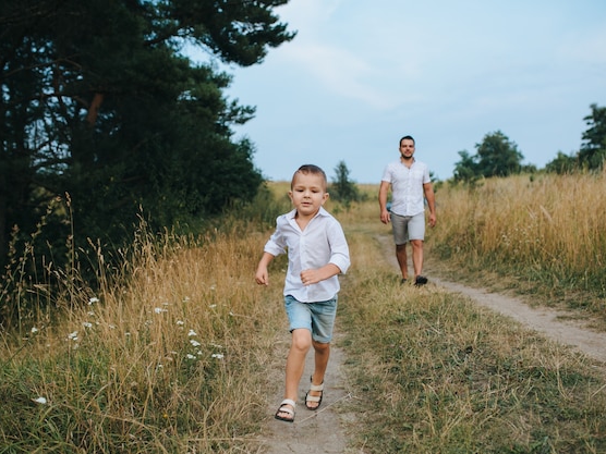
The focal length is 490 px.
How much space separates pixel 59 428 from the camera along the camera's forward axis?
292 cm

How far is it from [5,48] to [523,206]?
41.9ft

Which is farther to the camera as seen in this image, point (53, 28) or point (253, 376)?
point (53, 28)

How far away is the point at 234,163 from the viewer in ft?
59.3

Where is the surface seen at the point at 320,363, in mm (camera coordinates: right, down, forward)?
(135, 1019, 3696)

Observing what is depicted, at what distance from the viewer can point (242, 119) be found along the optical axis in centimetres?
1663

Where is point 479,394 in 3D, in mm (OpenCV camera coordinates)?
(1198, 1142, 3345)

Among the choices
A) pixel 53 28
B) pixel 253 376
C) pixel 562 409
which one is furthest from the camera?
pixel 53 28

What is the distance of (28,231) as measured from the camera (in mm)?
11467

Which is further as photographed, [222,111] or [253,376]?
[222,111]

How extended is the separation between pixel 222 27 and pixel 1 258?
801 cm

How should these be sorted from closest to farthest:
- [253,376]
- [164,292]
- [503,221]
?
[253,376] → [164,292] → [503,221]

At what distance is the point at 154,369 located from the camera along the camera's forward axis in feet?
11.7

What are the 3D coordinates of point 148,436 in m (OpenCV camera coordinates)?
(-0.93, 1.26, 2.99)

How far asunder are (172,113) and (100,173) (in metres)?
2.91

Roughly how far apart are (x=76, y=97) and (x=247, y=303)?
28.4 feet

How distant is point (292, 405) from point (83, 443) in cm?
128

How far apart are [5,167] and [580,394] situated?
36.3 ft

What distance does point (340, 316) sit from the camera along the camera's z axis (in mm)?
6333

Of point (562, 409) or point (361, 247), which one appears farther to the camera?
point (361, 247)

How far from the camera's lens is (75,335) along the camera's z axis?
12.8 ft

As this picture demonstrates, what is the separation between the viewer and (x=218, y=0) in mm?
13264

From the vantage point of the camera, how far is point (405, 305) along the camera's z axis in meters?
5.67
